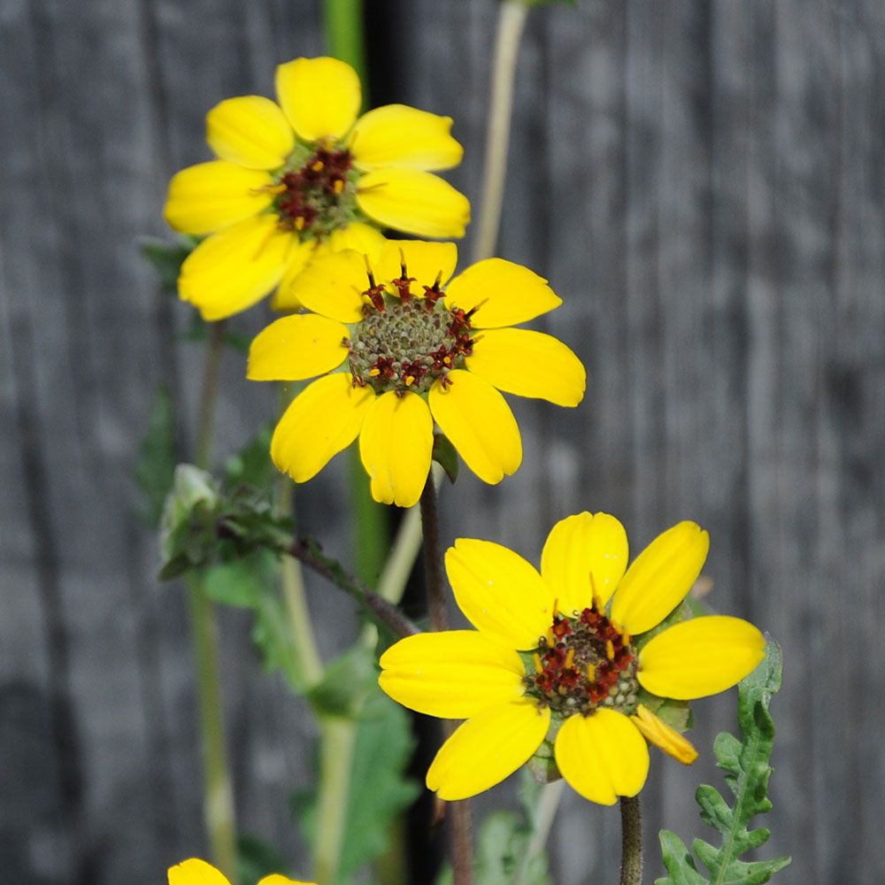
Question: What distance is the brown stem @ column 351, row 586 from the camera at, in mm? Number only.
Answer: 179

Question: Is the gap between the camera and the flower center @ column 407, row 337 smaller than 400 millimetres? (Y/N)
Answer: Y.

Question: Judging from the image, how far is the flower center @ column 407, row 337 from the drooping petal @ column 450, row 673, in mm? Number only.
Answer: 40

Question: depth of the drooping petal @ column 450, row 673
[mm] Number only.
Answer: 166

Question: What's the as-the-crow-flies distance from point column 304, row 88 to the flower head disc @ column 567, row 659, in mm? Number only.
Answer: 80

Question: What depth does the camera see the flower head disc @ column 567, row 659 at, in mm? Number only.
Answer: 171

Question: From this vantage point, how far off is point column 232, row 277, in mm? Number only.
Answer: 196

